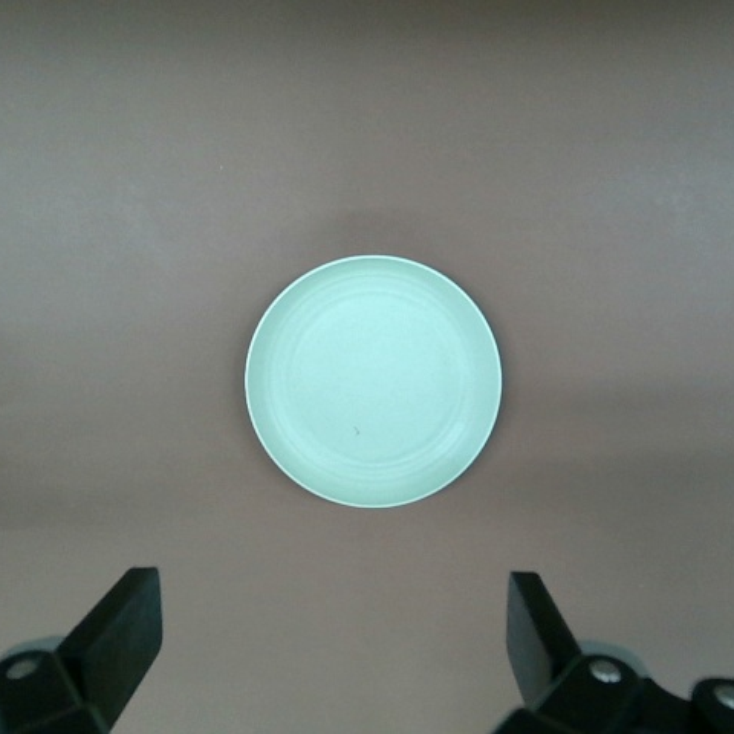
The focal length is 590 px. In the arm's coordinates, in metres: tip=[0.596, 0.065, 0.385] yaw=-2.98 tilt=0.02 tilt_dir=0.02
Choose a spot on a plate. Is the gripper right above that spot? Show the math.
Plate: at (372, 363)
Going straight down, the gripper lands at: (372, 388)
Error right in the picture: about 0.001 m
Error up in the picture: about 0.023 m
Picture right, in the arm's axes = (cos(yaw), sin(yaw)) = (cos(-2.98), sin(-2.98)) = (-0.987, -0.161)
Picture up, in the arm's axes = (-sin(yaw), cos(yaw)) = (0.161, -0.987)
Move = error right * picture right + error up * picture up = 0.001 * (-0.987, -0.161) + 0.023 * (0.161, -0.987) = (0.003, -0.023) m
New position = tip + move = (0.596, 0.065) + (0.003, -0.023) = (0.599, 0.042) m
Length of the move = sqrt(0.003^2 + (-0.023)^2) = 0.023 m
Lined up (within 0.02 m)? 0.023 >= 0.02, so no
